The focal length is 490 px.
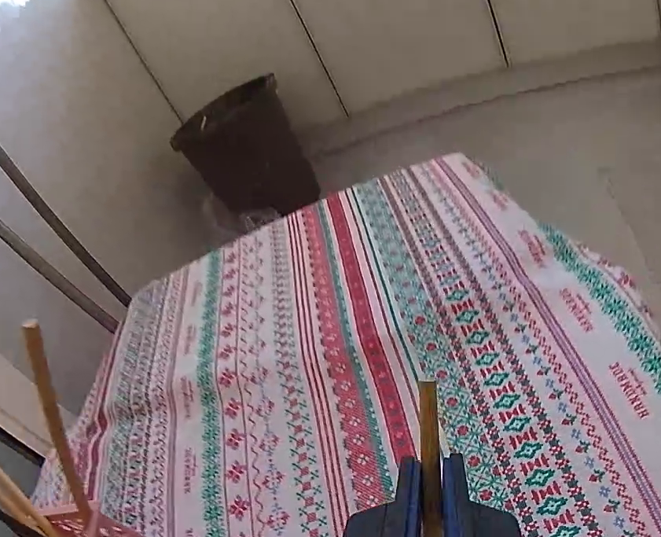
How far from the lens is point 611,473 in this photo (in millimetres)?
202

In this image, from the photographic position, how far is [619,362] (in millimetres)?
245

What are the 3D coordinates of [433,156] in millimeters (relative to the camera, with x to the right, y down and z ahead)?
(219, -252, 1045)

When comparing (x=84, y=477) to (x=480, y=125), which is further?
(x=480, y=125)

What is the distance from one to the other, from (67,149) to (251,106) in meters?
0.373

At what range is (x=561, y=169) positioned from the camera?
0.821 meters

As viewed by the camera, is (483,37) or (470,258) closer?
(470,258)

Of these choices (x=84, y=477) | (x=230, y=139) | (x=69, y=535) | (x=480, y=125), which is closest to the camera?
(x=69, y=535)

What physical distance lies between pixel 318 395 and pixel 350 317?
0.219 ft

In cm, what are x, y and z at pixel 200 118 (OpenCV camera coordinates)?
(-31.5, -35.6, 108.0)

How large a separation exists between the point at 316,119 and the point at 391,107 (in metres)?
0.188

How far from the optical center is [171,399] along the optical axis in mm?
413

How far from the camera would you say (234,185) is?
1009mm

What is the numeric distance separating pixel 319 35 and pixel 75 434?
934 millimetres

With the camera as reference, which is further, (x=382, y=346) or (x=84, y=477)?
(x=84, y=477)

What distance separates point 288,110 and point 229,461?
0.994m

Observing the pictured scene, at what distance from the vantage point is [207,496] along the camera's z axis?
321mm

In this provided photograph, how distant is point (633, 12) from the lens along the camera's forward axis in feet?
2.813

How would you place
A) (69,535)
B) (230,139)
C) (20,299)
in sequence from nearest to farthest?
(69,535) → (20,299) → (230,139)

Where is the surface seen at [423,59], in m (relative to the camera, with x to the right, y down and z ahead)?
(0.192, -0.496, 1.051)

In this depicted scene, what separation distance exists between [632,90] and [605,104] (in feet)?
0.329

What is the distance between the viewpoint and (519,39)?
38.43 inches

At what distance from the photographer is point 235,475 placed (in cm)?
32.3
